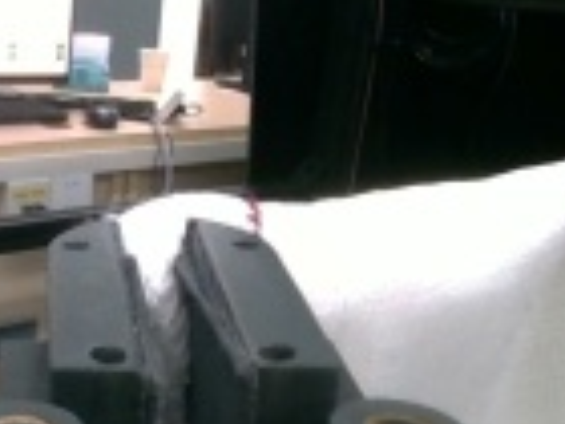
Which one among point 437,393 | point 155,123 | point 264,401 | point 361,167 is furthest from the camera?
point 155,123

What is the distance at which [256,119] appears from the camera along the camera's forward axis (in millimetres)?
1399

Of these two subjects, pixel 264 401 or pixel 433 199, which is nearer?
pixel 264 401

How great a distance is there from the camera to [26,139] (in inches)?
57.69

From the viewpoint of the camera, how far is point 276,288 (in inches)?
3.68

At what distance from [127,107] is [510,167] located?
2.326 feet

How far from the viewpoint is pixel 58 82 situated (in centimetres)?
177.9

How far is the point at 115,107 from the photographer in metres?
1.714

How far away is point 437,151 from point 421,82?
0.122 metres

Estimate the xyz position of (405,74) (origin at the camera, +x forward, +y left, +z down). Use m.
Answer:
(1.476, -0.181, -0.215)

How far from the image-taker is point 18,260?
148.7cm

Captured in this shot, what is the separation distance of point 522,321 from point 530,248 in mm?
15

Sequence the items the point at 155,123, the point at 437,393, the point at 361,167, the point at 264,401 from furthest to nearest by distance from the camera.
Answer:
the point at 155,123, the point at 361,167, the point at 437,393, the point at 264,401

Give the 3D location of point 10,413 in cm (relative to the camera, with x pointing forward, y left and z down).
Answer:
(6.7, 2.2, 1.6)

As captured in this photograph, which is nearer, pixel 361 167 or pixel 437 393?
pixel 437 393

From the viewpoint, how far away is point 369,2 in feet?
4.547

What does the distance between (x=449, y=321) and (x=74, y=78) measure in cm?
186.7

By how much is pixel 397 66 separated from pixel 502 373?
130.8 centimetres

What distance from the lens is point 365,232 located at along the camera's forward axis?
152mm

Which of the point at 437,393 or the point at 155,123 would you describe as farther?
the point at 155,123

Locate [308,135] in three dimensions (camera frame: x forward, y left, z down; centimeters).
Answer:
(146.6, -3.4, -12.2)

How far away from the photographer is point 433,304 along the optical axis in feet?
0.522

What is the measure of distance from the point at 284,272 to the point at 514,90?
142.7cm
